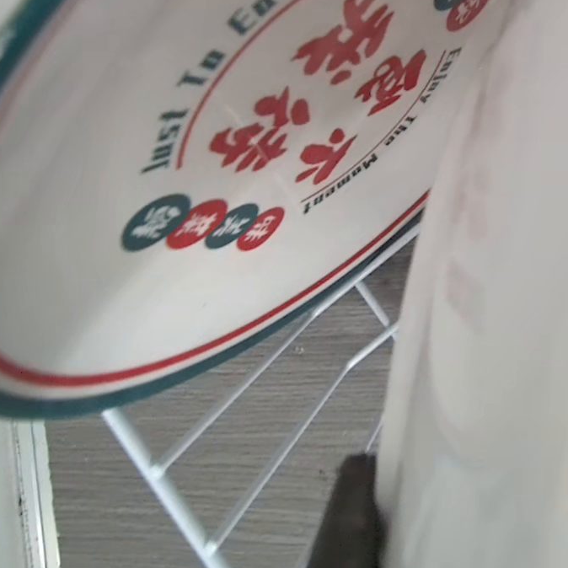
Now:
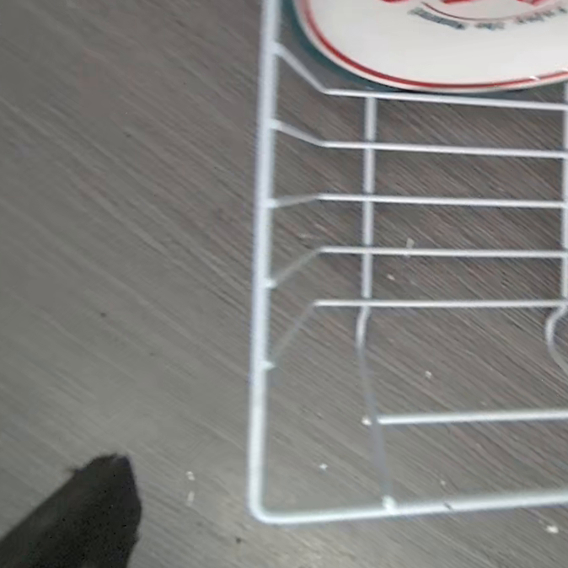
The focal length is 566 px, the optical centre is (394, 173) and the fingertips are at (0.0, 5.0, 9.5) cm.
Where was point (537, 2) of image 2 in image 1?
[416, 82]
